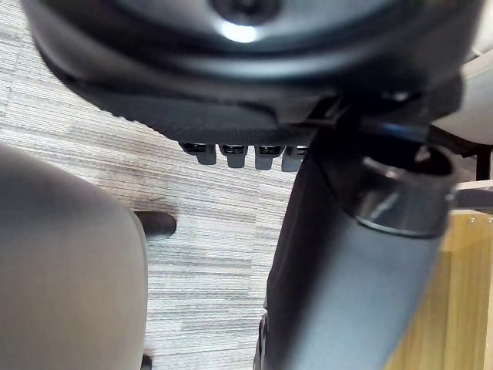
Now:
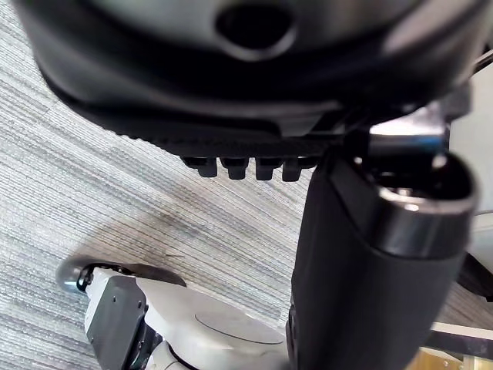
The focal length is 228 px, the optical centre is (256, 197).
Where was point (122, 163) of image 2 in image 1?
[82, 137]
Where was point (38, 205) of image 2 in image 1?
hidden
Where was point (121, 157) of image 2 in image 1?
[81, 134]
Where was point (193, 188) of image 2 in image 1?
[150, 140]
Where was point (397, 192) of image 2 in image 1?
moved
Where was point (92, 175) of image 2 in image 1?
[64, 155]
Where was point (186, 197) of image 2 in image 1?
[147, 150]
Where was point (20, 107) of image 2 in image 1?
out of view
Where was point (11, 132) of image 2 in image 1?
out of view
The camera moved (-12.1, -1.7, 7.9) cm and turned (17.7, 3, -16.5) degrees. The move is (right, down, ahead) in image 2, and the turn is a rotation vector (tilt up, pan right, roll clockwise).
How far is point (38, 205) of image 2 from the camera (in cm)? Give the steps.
Same point in image 1: hidden, so can't triangulate
Estimated depth ≈ 37.2 cm
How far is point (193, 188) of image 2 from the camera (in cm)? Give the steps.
Same point in image 1: (150, 140)
Lens distortion: small
Without the rotation = (150, 140) rotated by (-17.7, -3, 16.5) degrees = (151, 182)
Shift in x = 151 − 193 = -42 px
Pixels from centre = 151 − 256 = -105 px
Depth = (focal length × move right − pixels from centre × move ahead) ÷ shift = (228 × (-12.1) − (-105) × 7.9) ÷ (-42) = (-2758.8 − (-829.5)) ÷ (-42) = -1929.3 ÷ (-42) = 45.9 cm
